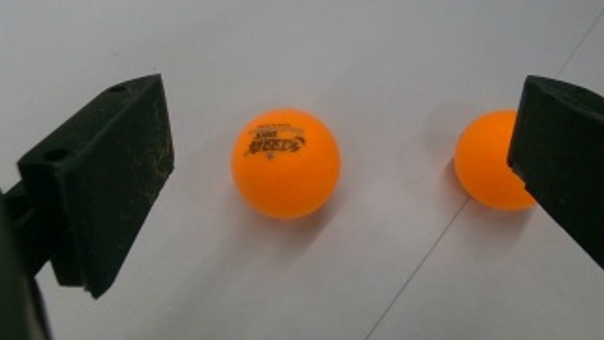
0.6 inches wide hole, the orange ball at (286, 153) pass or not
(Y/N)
N
